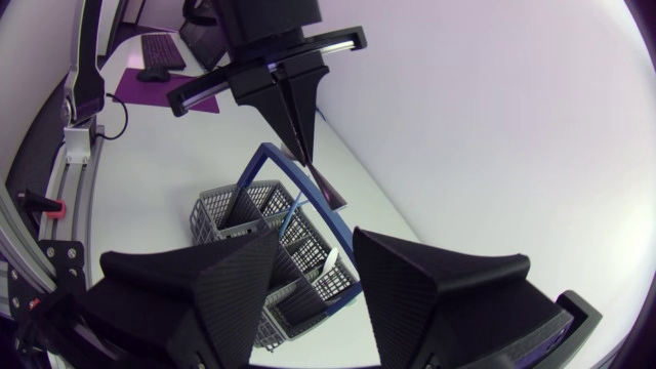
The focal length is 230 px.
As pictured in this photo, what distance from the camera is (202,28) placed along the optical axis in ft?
2.95

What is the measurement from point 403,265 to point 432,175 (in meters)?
0.77

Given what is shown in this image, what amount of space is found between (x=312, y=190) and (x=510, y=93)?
0.72 metres

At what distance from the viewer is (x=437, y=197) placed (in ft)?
2.37

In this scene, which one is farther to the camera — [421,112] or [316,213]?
[421,112]

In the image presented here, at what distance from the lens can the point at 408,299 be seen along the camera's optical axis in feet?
0.20

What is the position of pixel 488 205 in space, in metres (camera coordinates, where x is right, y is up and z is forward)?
(0.536, -0.104, 0.589)

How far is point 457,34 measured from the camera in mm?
632

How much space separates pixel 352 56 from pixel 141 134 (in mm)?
924

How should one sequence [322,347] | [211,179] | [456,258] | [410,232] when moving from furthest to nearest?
[410,232] → [211,179] → [322,347] → [456,258]

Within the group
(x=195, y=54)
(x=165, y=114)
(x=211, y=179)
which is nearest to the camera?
(x=211, y=179)

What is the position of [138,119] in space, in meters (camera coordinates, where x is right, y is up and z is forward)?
(-0.453, 0.134, 0.448)

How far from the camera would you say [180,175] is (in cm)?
42.3

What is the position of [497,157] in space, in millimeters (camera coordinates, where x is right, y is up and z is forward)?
(558, 48, 570)

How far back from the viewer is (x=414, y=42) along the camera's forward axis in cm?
76.6

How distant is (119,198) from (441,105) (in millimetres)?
926

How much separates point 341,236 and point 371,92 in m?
0.83

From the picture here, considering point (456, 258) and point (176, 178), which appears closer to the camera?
point (456, 258)

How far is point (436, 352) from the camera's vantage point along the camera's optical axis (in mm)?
42

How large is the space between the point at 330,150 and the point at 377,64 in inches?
16.87

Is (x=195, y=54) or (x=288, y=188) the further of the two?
(x=195, y=54)

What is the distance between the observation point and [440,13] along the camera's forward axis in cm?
66.7

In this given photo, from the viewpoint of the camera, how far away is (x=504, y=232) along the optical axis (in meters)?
0.54
